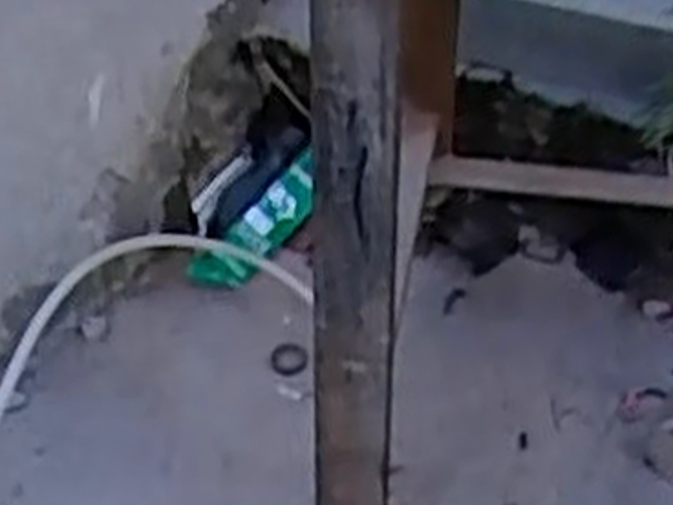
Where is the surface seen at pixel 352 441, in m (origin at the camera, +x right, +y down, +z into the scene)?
(0.012, 0.148, 1.112)

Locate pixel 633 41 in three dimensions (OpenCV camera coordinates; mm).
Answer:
(315, -224, 1487)

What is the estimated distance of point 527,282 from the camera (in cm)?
148.9

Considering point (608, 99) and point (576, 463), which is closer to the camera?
point (576, 463)

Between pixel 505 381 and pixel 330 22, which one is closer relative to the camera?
pixel 330 22

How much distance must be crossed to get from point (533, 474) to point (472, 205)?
30.9 cm

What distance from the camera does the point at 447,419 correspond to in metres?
1.379

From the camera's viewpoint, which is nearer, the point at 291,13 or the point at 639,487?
the point at 639,487

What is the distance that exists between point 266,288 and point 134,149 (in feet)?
0.661

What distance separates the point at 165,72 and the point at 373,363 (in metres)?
0.597

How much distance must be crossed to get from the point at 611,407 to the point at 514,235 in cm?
23.2

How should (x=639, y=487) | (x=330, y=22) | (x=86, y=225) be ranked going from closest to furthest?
1. (x=330, y=22)
2. (x=639, y=487)
3. (x=86, y=225)

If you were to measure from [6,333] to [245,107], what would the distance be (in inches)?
14.41

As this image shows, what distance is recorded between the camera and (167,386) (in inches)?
56.41

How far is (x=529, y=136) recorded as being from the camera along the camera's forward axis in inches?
59.59

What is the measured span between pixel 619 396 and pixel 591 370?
0.041 m

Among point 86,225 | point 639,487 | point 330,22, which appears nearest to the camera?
point 330,22

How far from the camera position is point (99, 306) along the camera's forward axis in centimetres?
148.3

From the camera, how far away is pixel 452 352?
1.431m

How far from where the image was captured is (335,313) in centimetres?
106.5

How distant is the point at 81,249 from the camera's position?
1477mm

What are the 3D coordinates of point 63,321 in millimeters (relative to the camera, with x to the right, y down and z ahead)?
(-273, 69, 1455)

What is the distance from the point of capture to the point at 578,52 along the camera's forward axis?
1487 millimetres
